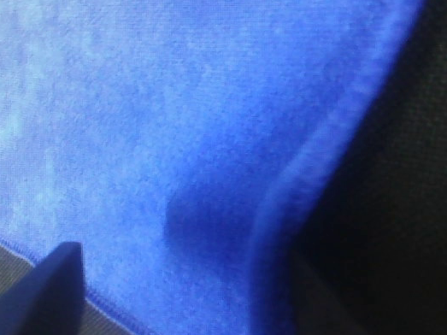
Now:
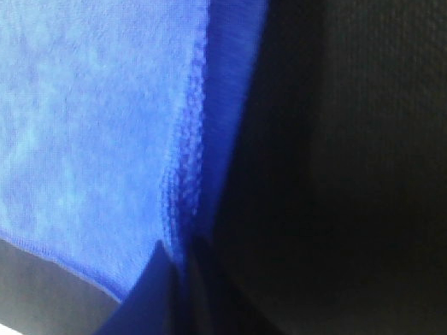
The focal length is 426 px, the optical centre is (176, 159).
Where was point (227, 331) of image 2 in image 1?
on the gripper
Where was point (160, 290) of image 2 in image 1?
on the gripper
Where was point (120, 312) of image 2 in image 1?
on the gripper
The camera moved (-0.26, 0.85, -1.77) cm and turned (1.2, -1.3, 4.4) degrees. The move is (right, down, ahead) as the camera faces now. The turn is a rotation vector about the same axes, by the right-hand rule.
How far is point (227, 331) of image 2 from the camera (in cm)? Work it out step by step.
Same point in image 1: it moves with the camera, so can't triangulate
Depth ~ 7.3 cm
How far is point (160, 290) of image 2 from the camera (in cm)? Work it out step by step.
Same point in image 1: it moves with the camera, so can't triangulate
Depth ~ 8.8 cm
